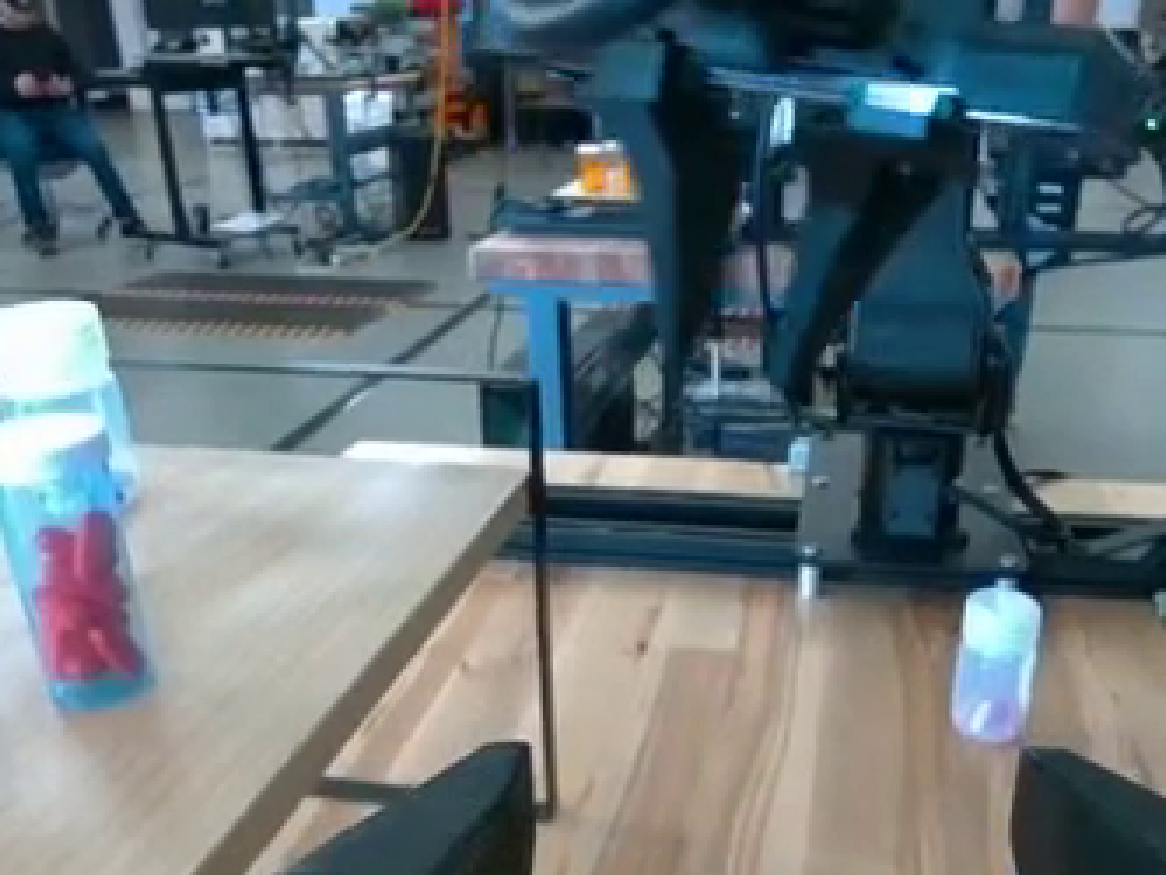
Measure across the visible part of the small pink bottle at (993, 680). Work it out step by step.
True span ≈ 7.2 cm
Endpoints: (985, 739), (1008, 579)
Span in the image = √((1008 − 985)² + (739 − 579)²) = 162 px
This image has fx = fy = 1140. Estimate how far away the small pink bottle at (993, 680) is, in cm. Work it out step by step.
Distance from the camera = focal length × true span / span in the image = 1140 × 7.2 / 162 = 50.7 cm
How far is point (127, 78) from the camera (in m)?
4.489
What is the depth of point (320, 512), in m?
0.357
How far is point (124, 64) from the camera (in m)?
4.607
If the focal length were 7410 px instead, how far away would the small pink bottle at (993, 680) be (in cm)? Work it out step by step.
Distance from the camera = focal length × true span / span in the image = 7410 × 7.2 / 162 = 329.3 cm
